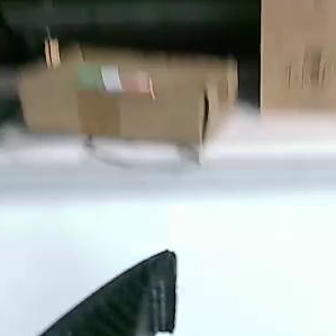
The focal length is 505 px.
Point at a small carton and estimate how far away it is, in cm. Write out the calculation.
Pixel: (125, 97)
Edges: (18, 85), (234, 103)
Apparent size = sqrt((234 - 18)^2 + (103 - 85)^2) = 217 px
Real size ≈ 20.2 cm
Depth = focal length * real size / apparent size = 505 * 20.2 / 217 = 47.0 cm
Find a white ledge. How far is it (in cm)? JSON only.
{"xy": [203, 271], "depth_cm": 55.5}
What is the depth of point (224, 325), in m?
0.58
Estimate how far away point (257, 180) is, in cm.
51.0
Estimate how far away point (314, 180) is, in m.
0.51
